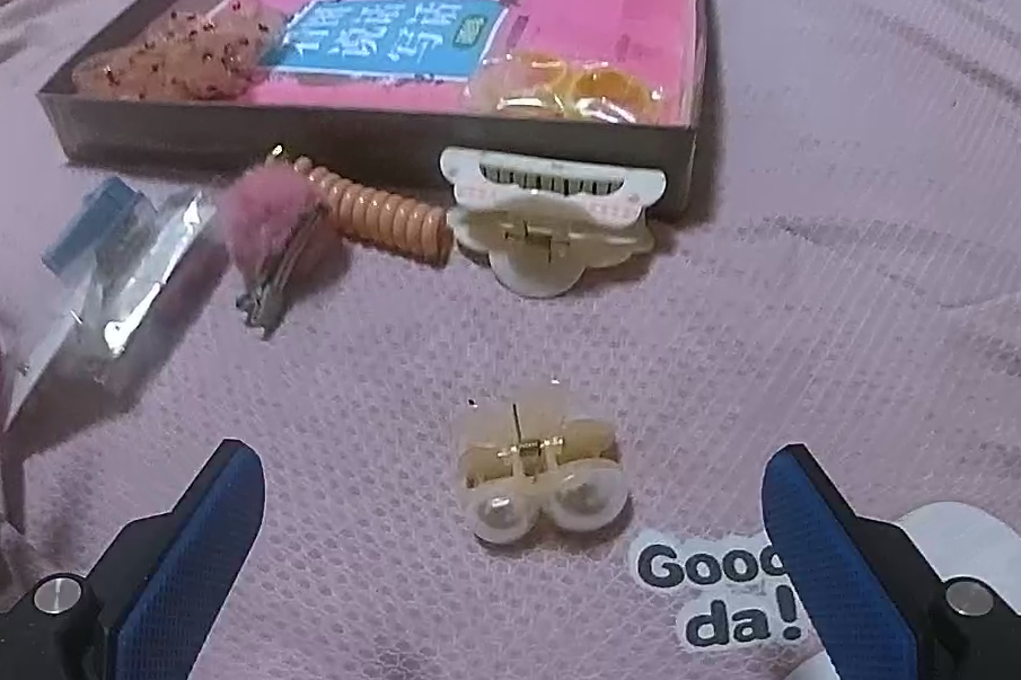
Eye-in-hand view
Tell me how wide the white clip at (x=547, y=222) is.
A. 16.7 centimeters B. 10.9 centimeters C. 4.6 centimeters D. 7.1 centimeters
C
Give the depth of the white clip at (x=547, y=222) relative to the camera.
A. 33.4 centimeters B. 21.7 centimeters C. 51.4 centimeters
B
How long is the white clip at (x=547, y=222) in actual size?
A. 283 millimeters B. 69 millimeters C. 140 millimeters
B
